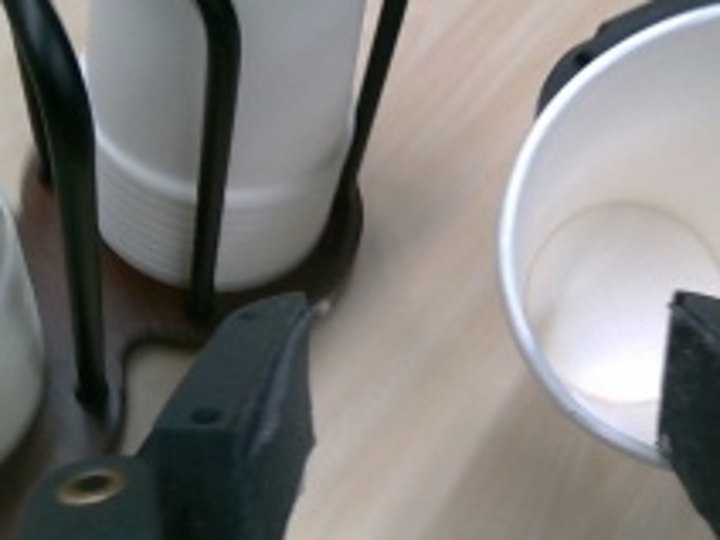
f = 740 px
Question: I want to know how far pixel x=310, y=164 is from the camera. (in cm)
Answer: 20.2 centimeters.

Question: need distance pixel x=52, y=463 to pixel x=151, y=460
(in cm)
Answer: 13.4 centimeters.

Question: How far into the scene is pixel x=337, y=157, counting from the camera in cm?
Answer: 21.6 centimeters.

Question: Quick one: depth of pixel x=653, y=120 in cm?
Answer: 13.4 centimeters.

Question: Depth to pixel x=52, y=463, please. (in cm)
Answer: 19.0 centimeters.

